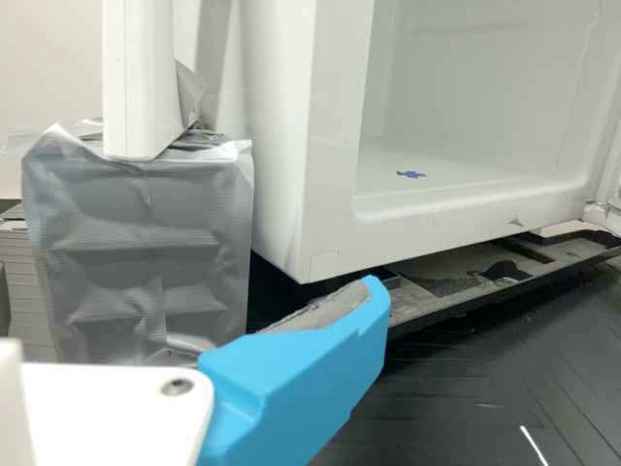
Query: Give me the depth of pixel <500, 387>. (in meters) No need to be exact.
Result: 0.23 meters
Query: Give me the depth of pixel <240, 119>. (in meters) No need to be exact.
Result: 0.27 meters
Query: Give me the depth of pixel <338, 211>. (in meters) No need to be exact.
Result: 0.24 meters
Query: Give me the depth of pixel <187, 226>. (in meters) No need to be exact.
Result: 0.20 meters
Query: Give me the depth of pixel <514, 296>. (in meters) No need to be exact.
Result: 0.33 meters
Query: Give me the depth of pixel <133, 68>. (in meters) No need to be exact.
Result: 0.18 meters
